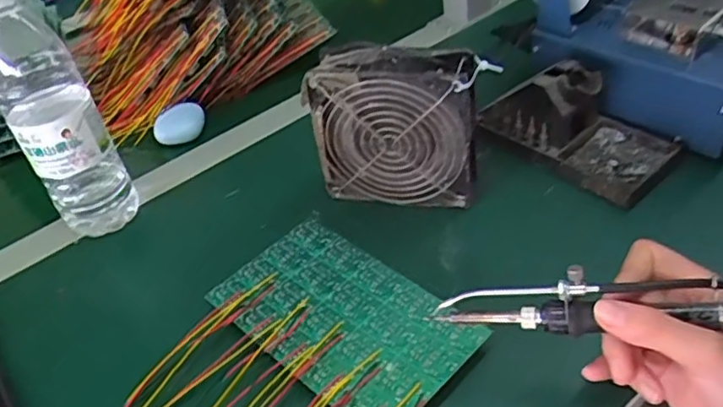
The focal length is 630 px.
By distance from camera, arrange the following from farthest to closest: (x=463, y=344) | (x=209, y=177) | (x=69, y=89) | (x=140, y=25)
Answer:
(x=140, y=25) > (x=209, y=177) > (x=69, y=89) > (x=463, y=344)

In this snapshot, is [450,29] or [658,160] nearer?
[658,160]

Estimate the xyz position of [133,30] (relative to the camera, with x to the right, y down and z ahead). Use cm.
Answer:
(-23.7, -17.9, 65.9)

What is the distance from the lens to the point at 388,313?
0.423 meters

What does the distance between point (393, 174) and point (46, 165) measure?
26.8 centimetres

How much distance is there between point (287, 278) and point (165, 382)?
0.108m

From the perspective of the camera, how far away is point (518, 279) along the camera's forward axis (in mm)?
555

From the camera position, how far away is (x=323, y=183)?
1.750 ft

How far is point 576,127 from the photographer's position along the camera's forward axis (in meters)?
0.530

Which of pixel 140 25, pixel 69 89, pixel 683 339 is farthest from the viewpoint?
pixel 140 25

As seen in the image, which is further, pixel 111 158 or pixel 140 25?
pixel 140 25

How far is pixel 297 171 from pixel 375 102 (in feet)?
0.372

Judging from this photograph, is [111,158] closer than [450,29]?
Yes

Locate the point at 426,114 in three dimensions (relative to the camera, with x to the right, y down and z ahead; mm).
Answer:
(46, -64, 452)

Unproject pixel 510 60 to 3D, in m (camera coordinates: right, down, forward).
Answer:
(0.147, -0.141, 0.627)

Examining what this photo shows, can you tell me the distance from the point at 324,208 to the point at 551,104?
20.6 centimetres

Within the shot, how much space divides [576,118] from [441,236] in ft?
0.479

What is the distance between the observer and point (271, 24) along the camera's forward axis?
67.9 centimetres

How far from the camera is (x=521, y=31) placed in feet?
1.936

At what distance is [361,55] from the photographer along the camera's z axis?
18.41 inches

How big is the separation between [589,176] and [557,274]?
90mm

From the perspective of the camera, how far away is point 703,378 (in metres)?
0.311

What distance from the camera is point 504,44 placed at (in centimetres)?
63.5
